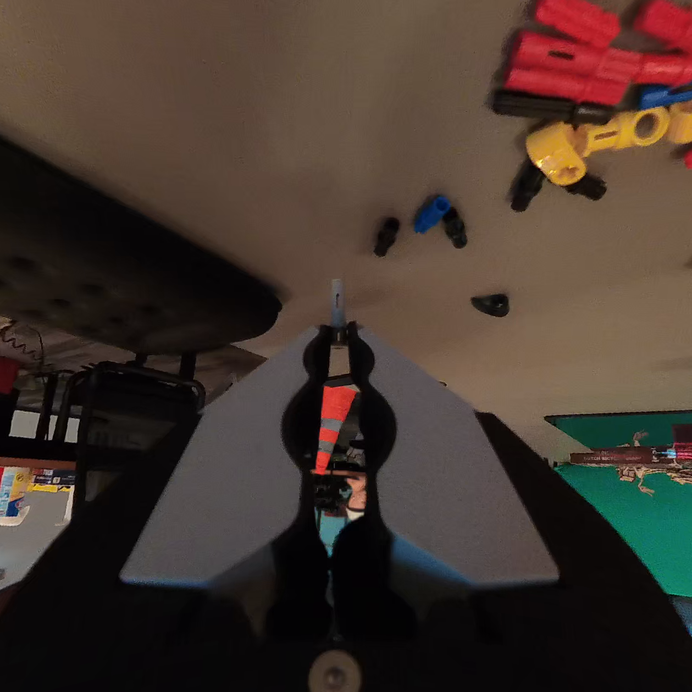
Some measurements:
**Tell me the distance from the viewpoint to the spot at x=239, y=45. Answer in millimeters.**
About 90 millimeters.

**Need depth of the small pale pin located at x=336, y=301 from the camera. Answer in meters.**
About 0.16 meters.

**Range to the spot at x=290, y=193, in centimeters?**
About 13 centimeters.

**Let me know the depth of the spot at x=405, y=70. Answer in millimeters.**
About 94 millimeters.

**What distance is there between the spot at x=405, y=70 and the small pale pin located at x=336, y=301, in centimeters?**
About 8 centimeters.

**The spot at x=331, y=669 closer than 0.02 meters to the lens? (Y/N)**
N.

